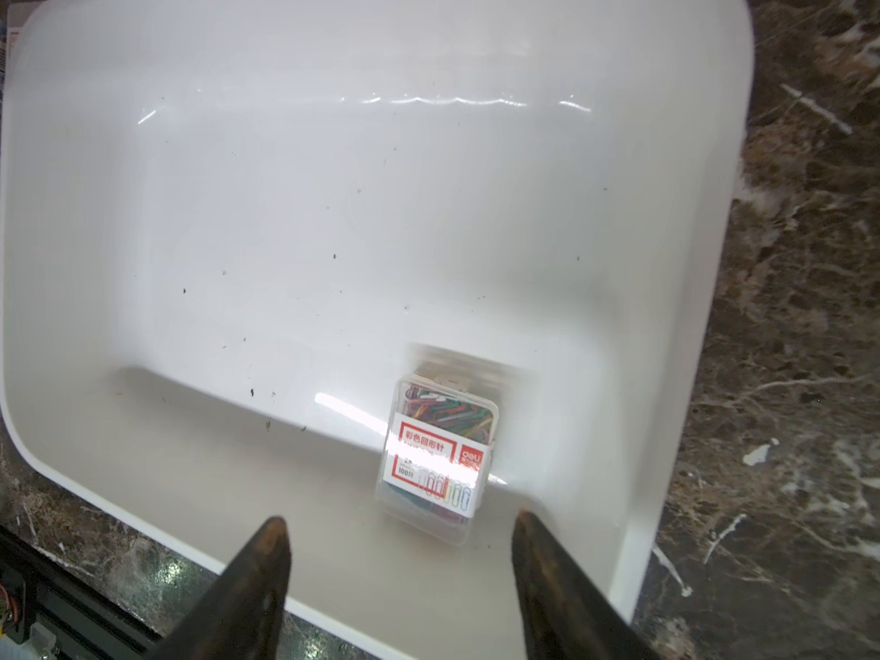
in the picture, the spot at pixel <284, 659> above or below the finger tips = below
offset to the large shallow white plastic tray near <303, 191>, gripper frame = 0.059 m to the left, 0.058 m up and 0.167 m forward
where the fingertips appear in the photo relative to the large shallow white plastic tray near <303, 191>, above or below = below
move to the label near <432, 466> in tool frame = 0.015 m to the right, 0.047 m down and 0.070 m forward
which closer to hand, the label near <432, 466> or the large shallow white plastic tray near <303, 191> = the label
